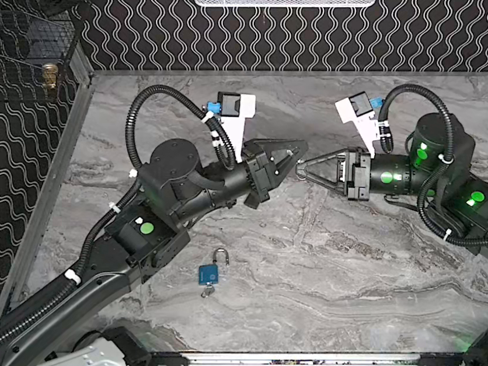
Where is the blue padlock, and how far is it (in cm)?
(208, 274), 86.3 cm
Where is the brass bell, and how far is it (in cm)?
(49, 69), 82.3 cm
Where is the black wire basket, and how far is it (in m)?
(16, 47), 0.942 m
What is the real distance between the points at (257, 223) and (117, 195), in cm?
32.4
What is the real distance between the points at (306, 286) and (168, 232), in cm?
42.7
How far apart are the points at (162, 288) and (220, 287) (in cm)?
11.6
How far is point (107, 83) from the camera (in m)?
1.214
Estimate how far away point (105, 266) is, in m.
0.491
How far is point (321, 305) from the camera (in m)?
0.841
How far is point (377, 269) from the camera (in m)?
0.884
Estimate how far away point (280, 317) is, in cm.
82.8
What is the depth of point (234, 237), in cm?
92.5
